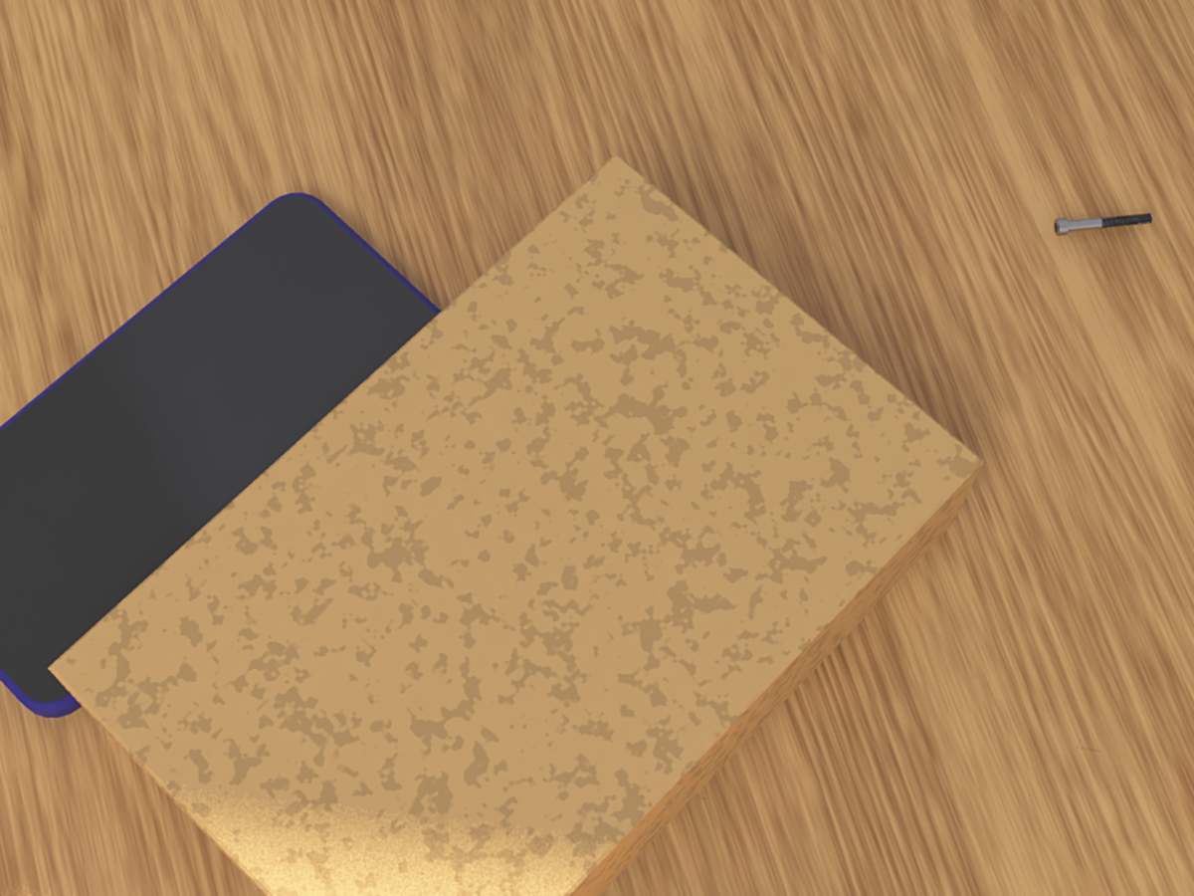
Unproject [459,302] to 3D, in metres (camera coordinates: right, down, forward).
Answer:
(-0.033, -0.034, 0.468)

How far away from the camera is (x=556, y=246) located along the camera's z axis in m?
0.474

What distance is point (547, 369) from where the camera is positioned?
46.1 centimetres

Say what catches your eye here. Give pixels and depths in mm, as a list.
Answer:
- phone (181, 421): 495 mm
- box (526, 572): 442 mm

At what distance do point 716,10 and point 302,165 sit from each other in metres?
0.123

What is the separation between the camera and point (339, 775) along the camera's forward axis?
425 millimetres

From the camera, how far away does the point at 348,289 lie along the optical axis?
510 mm

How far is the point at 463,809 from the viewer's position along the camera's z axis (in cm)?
42.2

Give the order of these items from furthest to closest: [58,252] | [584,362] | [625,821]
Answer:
[58,252] → [584,362] → [625,821]

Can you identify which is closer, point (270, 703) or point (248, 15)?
point (270, 703)

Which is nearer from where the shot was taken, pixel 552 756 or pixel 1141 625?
pixel 552 756

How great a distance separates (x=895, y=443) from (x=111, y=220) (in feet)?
0.716

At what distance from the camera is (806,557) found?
0.444 metres

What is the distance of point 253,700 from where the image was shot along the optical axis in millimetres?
431

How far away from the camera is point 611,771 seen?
42.6 cm

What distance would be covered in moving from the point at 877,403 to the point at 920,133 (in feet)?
0.366

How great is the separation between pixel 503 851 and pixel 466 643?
4.7 centimetres

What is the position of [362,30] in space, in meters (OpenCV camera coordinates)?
(-0.065, -0.116, 0.549)
